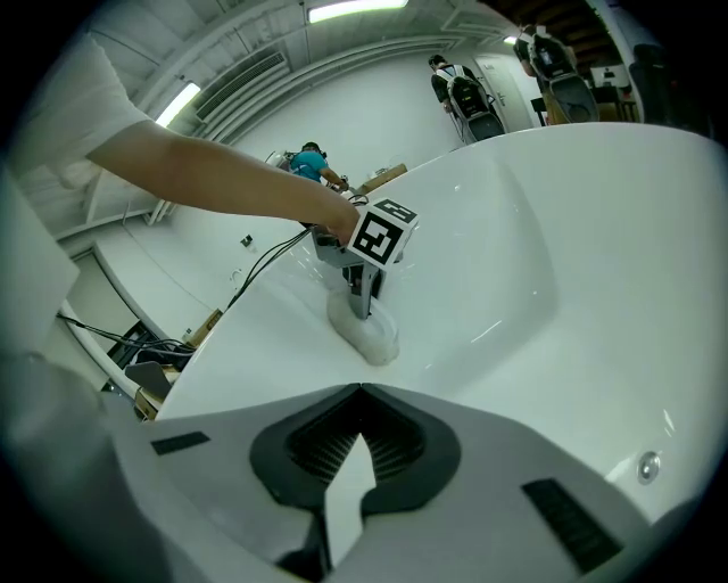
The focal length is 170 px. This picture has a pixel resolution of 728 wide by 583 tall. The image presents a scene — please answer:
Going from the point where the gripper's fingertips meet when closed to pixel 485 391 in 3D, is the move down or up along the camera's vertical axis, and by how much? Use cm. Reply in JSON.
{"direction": "down", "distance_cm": 15.7}

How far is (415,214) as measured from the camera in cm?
21.9

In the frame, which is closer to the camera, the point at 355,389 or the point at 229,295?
the point at 355,389

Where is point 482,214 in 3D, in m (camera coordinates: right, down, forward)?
(0.278, -0.197, 0.338)

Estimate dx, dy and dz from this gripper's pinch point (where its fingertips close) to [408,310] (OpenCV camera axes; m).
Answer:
(0.111, -0.024, 0.298)

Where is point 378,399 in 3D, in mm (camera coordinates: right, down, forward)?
(7, 54, 84)

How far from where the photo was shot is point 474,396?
321mm

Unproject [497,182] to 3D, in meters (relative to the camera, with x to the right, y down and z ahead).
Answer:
(0.323, -0.281, 0.313)

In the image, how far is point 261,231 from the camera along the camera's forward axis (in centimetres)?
227.3

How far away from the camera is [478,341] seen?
39.2 centimetres

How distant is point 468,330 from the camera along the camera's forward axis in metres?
0.41

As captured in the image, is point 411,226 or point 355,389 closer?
point 355,389

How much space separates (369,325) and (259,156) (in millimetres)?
3060

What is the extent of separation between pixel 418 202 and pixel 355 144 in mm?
2647

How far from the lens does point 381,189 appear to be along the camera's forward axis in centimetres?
34.3

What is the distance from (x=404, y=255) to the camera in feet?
1.23

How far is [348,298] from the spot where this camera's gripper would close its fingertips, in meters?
0.21

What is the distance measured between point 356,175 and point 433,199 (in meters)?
2.41

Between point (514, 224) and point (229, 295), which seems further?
point (229, 295)

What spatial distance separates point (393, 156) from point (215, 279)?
3.36 meters

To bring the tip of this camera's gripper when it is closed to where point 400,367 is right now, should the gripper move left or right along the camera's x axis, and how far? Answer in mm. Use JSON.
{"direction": "right", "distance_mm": 98}

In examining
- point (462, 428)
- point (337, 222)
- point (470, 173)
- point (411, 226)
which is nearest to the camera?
point (462, 428)

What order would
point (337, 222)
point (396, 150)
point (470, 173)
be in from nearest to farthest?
1. point (337, 222)
2. point (470, 173)
3. point (396, 150)

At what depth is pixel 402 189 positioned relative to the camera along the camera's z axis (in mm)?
339

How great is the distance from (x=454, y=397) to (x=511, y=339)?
20.3cm

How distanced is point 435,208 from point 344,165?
98.92 inches

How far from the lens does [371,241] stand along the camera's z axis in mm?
215
